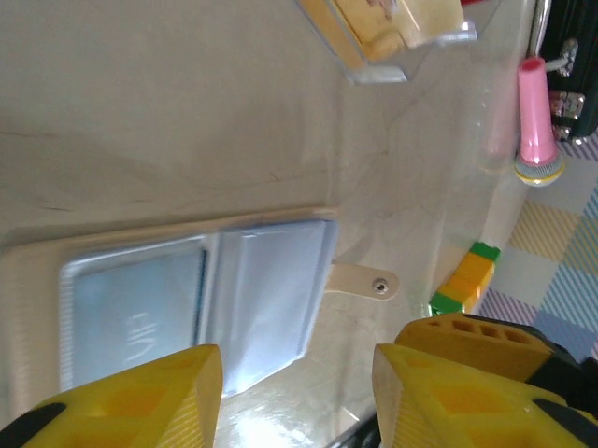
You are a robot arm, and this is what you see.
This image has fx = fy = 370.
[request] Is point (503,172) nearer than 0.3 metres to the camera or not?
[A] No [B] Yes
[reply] A
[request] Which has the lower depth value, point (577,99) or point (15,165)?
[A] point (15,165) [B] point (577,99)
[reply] A
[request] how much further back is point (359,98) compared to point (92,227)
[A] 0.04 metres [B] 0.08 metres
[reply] B
